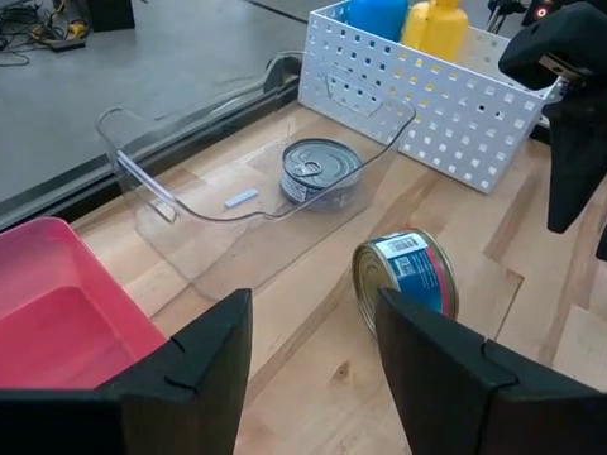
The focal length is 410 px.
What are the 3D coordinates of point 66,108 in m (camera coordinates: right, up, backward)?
(-1.213, 0.611, -2.013)

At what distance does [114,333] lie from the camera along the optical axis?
30.2 cm

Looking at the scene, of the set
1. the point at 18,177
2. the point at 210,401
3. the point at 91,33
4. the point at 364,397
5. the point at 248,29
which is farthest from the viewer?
the point at 248,29

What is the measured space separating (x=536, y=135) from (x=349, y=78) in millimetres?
291

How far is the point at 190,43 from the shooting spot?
273.7 cm

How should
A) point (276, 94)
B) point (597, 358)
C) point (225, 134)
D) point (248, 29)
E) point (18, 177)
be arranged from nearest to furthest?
point (597, 358) < point (225, 134) < point (276, 94) < point (18, 177) < point (248, 29)

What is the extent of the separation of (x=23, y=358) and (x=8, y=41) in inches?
115.60

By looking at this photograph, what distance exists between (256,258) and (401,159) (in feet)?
0.808

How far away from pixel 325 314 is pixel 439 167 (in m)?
0.261

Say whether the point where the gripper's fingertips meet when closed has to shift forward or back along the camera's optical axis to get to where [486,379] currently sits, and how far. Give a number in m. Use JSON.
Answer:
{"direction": "back", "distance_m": 0.048}

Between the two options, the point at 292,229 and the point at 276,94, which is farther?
the point at 276,94

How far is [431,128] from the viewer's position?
0.484m

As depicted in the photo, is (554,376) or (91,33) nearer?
(554,376)

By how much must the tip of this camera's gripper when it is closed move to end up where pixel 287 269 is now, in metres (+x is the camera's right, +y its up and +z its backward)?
(-0.018, -0.018, -0.258)

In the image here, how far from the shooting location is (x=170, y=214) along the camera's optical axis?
30.4 centimetres

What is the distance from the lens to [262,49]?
2811 mm

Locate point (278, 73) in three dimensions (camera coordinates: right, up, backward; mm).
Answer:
(-36, 218, -580)

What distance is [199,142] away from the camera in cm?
47.0

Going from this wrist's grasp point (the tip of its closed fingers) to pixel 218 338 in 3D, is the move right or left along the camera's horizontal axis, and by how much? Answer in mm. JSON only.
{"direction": "left", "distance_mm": 19}

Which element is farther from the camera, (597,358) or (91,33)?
(91,33)

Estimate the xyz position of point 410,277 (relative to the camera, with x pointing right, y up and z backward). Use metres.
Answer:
(0.071, -0.034, -0.279)

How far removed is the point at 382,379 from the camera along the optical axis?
1.008 ft

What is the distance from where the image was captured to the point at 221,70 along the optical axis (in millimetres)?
2526

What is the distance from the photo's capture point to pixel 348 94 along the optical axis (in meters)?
0.526

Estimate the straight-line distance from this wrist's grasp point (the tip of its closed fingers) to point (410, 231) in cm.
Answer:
21.5

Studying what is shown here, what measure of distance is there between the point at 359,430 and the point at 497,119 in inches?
13.29

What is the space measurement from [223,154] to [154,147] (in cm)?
7.7
